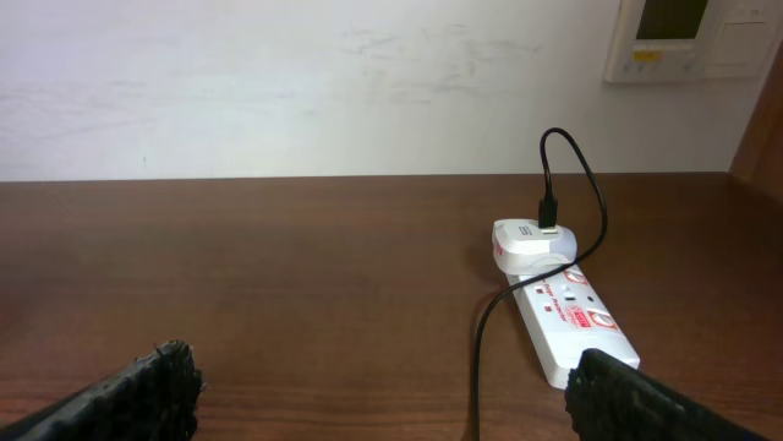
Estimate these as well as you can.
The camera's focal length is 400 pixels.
Question: lateral delta fingertips to the white adapter @ x=569, y=322
Measure in cm. A rough figure will do. Positive means right.
Answer: 14

Question: How far does the TCP still need to travel forward to reach the level of the white adapter @ x=569, y=322 (cm)? A rough figure will do.
Answer: 17

